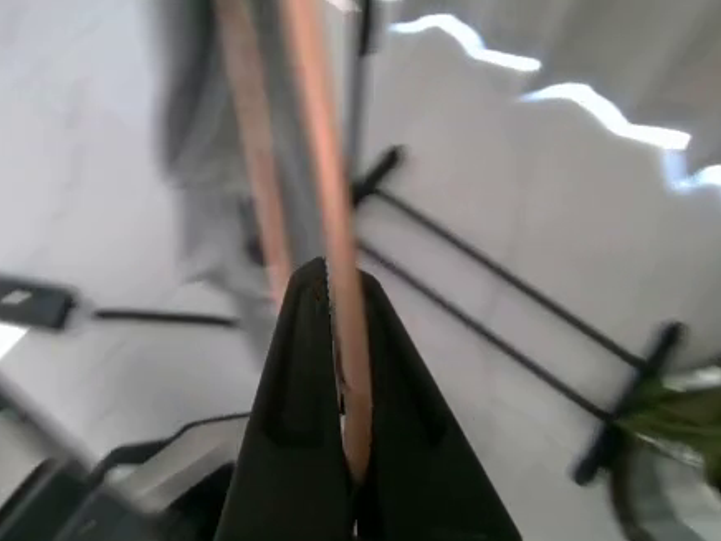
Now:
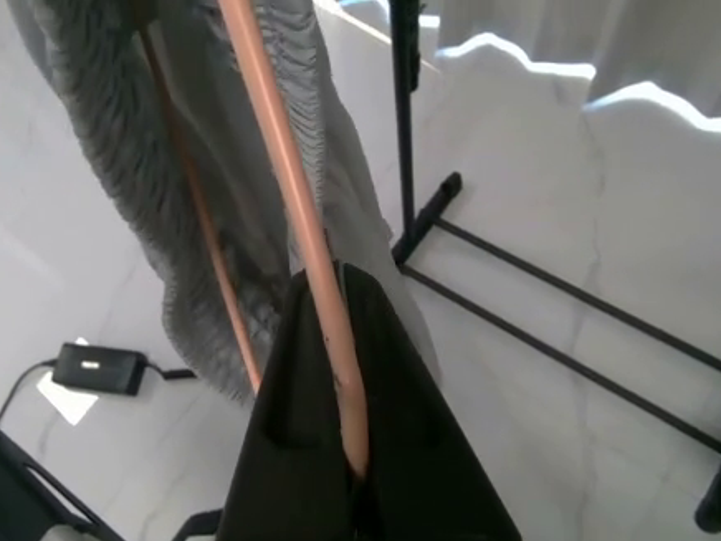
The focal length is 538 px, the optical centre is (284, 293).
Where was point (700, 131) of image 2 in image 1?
[615, 135]
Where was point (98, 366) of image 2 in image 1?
[27, 298]
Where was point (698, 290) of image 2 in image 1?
[598, 276]
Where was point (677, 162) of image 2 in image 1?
[594, 159]
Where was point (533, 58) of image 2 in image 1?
[485, 45]
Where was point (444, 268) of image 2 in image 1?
[378, 235]
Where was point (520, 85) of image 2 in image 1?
[461, 69]
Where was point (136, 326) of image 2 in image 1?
[66, 264]
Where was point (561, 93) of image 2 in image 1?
[502, 81]
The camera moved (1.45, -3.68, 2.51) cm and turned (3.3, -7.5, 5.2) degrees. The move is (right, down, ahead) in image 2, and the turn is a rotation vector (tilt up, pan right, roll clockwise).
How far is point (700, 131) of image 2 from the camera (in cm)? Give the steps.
Same point in image 1: (615, 135)
Lens distortion: too large to triangulate
Estimated depth ~ 118.6 cm
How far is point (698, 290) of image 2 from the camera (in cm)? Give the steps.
Same point in image 1: (598, 276)
Lens distortion: too large to triangulate
Estimated depth ~ 105.1 cm
